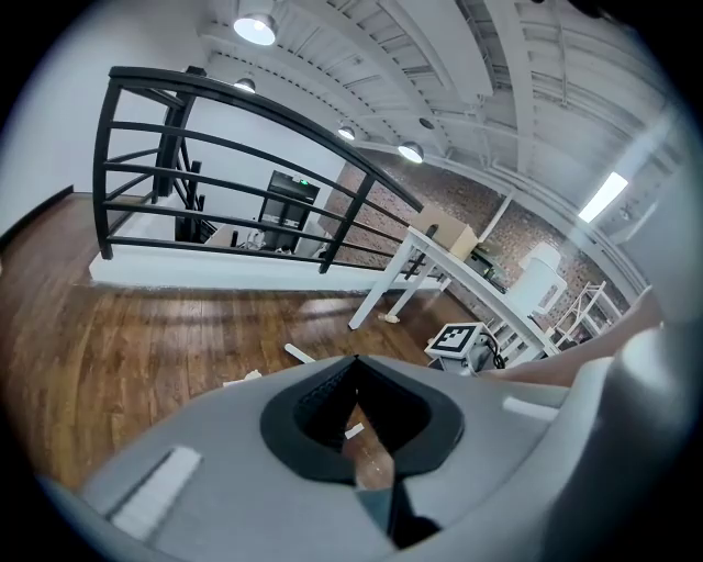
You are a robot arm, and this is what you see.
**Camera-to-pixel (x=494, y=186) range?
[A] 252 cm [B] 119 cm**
[A]

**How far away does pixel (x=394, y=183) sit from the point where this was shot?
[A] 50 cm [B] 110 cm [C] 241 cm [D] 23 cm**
[B]

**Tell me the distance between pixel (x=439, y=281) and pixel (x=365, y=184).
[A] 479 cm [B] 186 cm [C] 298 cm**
[C]

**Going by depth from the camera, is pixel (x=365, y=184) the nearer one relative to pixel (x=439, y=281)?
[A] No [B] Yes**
[B]

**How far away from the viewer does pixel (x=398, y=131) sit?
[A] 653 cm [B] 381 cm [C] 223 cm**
[B]

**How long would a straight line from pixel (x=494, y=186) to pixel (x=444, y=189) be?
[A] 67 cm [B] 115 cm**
[B]

